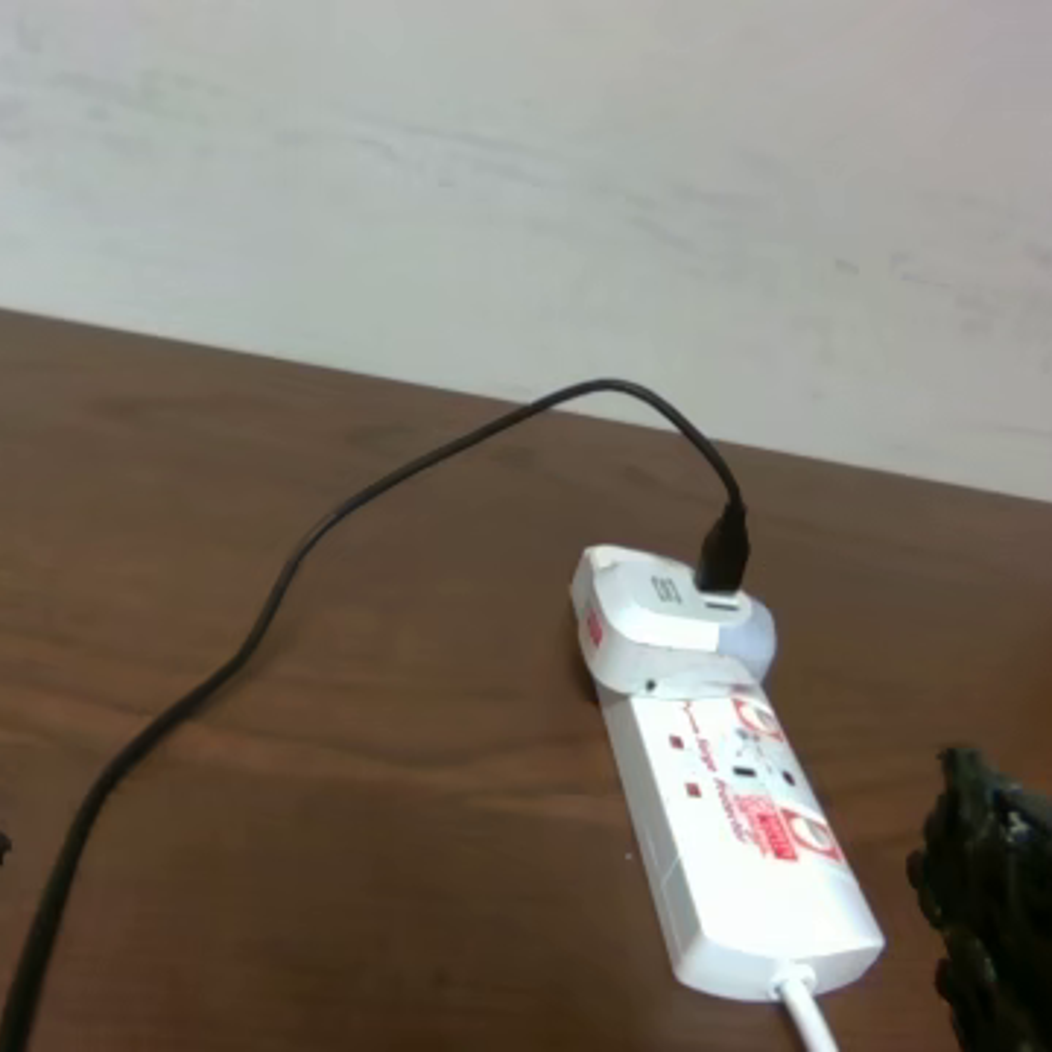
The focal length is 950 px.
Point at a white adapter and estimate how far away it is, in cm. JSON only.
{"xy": [767, 919], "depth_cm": 27.0}
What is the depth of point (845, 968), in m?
0.268
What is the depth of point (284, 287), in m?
0.581
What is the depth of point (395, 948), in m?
0.267
